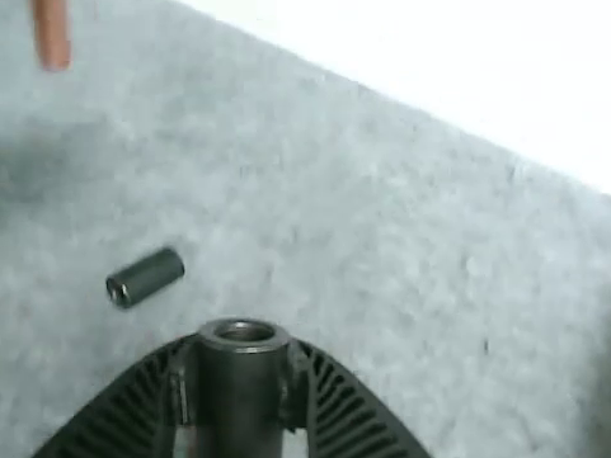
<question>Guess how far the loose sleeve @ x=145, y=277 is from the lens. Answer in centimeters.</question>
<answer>Around 26.2 centimeters.</answer>
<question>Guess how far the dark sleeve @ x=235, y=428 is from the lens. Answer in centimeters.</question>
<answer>Around 11.4 centimeters.</answer>
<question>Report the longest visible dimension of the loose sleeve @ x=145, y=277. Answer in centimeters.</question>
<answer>My estimate is 3.7 centimeters.</answer>
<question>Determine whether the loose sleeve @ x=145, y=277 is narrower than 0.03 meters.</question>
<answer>yep</answer>
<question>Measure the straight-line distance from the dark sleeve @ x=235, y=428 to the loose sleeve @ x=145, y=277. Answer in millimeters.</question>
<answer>I get 157 millimeters.</answer>
